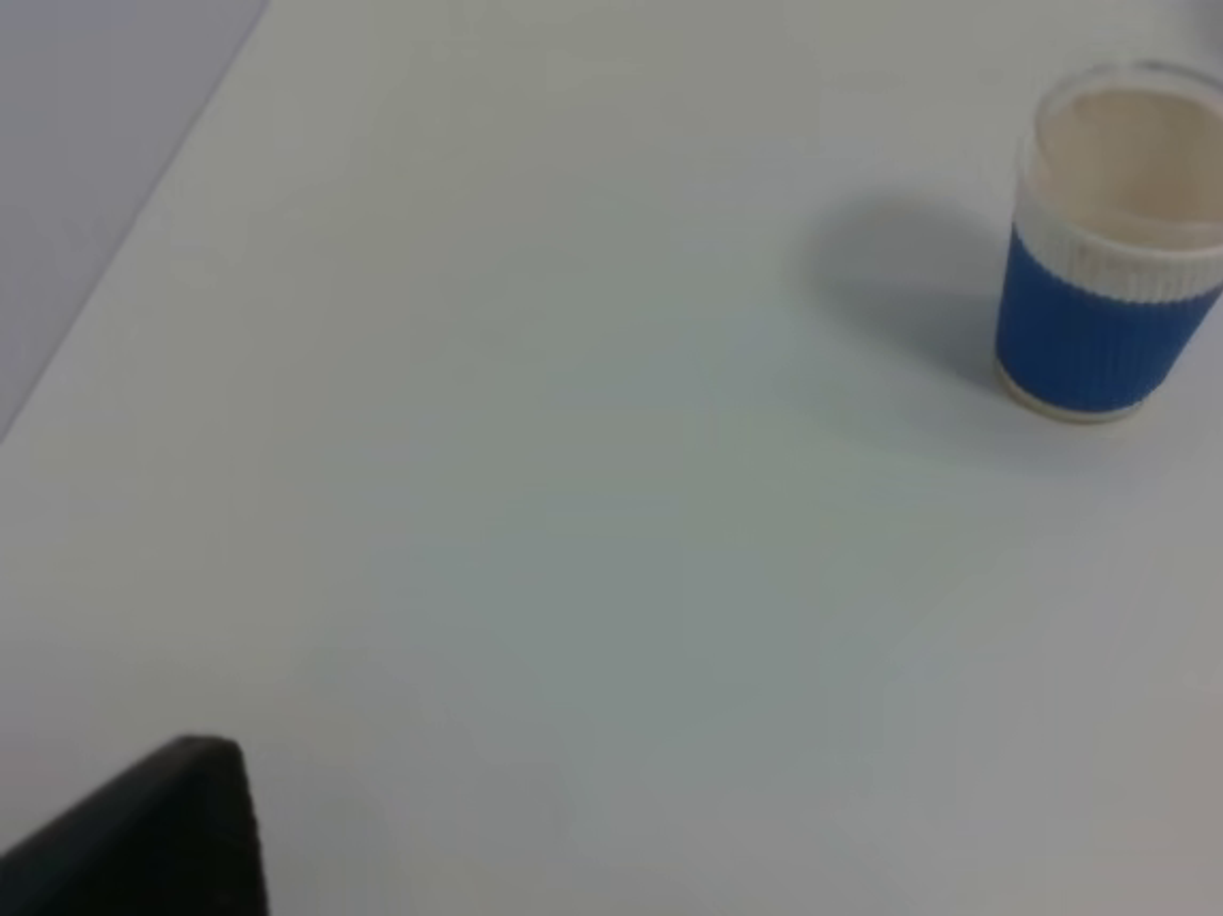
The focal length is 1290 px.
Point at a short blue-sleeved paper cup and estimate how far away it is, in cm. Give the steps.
Position in the image: (1132, 238)
Endpoints: (1072, 417), (1188, 68)
Size in the image = sqrt((1188 - 1072)^2 + (417 - 68)^2) = 368 px
True size ≈ 10.7 cm
Depth = focal length * true size / size in the image = 1290 * 10.7 / 368 = 37.5 cm
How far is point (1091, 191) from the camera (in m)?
0.38
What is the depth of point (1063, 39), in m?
0.53
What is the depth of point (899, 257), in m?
0.47
